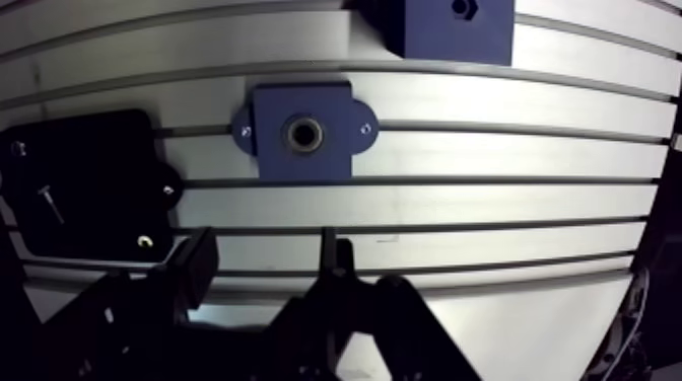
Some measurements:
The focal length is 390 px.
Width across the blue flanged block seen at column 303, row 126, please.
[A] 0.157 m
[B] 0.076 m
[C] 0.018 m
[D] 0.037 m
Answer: [B]
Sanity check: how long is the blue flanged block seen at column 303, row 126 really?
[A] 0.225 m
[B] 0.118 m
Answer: [B]
